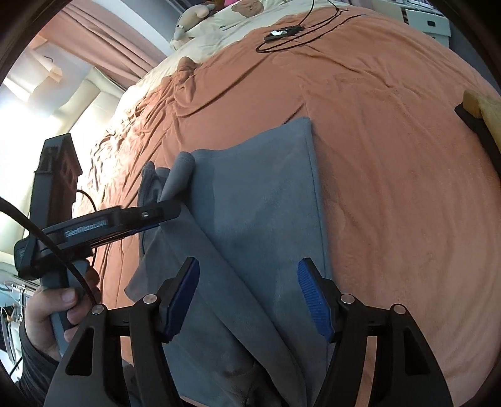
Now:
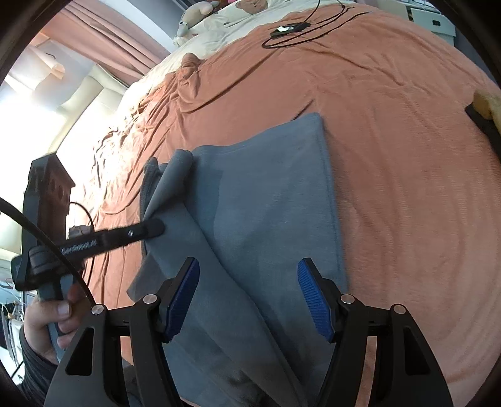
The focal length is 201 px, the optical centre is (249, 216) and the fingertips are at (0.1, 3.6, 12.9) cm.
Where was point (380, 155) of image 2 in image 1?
[368, 157]
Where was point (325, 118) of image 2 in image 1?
[314, 122]
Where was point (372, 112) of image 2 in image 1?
[361, 115]
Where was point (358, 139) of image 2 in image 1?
[346, 143]
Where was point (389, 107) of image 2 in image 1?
[378, 110]
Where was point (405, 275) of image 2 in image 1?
[391, 273]
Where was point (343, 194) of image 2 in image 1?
[330, 195]
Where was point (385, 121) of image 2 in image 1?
[374, 123]
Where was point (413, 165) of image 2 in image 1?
[401, 166]
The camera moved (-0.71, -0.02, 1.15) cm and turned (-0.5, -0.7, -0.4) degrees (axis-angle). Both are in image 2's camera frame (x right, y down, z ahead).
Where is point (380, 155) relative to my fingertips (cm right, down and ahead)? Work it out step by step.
Same point in image 1: (368, 157)
Lens distortion: too large to triangulate
Depth: about 18.6 cm
Right of the camera: about 15.0 cm
Down from the camera: about -6.9 cm
From the fingertips = (right, down, depth) - fingertips = (15.0, -6.9, 18.6) - (0.1, 3.6, 12.9) = (14.9, -10.5, 5.7) cm
Would closing now pinch that exact spot? no
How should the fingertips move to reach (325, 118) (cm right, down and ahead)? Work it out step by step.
Same point in image 1: (314, 122)
Lens distortion: too large to triangulate
Depth: about 24.3 cm
Right of the camera: about 10.6 cm
Down from the camera: about -13.7 cm
From the fingertips = (right, down, depth) - fingertips = (10.6, -13.7, 24.3) - (0.1, 3.6, 12.9) = (10.5, -17.3, 11.4) cm
Would closing now pinch that exact spot? no
